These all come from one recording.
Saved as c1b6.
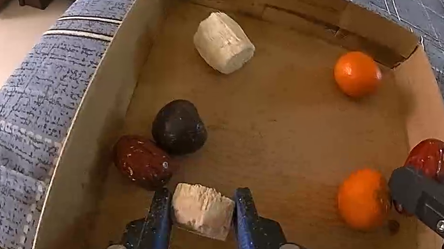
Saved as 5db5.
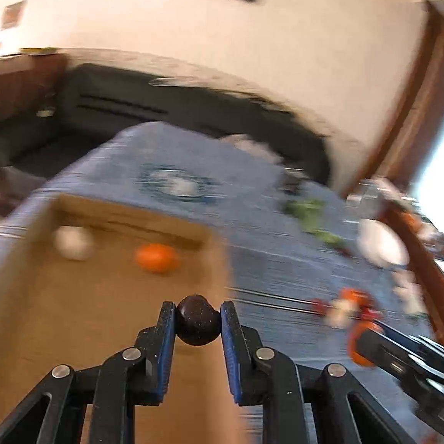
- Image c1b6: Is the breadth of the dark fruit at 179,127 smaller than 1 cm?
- no
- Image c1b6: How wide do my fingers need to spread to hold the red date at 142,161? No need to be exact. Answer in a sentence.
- The red date at 142,161 measures 2 cm across.
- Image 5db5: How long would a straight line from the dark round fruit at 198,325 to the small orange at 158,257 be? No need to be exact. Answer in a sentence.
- As the crow flies, the dark round fruit at 198,325 to the small orange at 158,257 is 14 cm.
